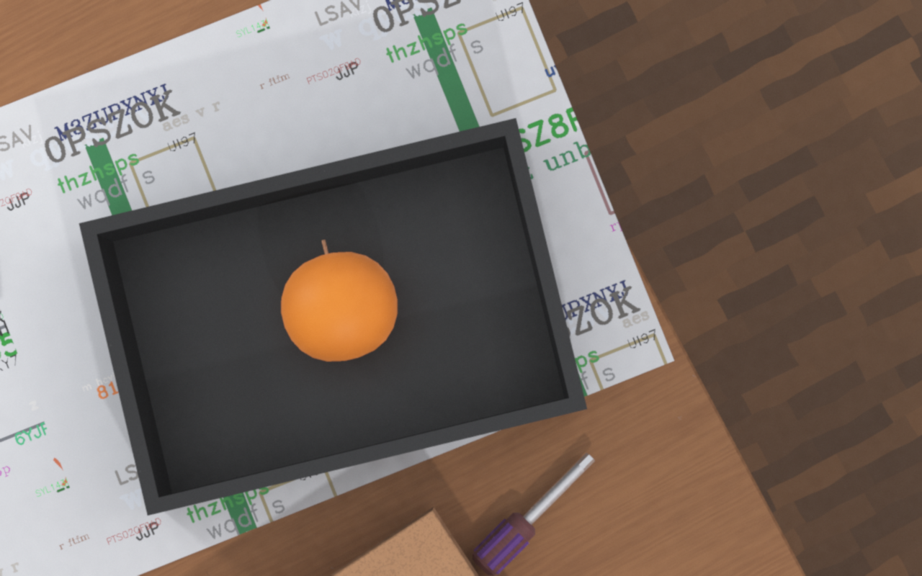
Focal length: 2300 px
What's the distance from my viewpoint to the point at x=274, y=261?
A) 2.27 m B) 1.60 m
B) 1.60 m
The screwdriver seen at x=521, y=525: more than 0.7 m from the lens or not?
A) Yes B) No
A) Yes
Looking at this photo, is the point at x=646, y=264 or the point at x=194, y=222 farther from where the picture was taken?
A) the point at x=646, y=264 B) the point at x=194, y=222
A) the point at x=646, y=264
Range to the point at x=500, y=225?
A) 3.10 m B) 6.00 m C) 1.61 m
C) 1.61 m
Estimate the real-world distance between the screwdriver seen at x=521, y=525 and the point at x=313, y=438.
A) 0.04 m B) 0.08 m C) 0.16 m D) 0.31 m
C) 0.16 m
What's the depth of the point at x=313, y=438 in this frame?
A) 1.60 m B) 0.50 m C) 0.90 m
A) 1.60 m
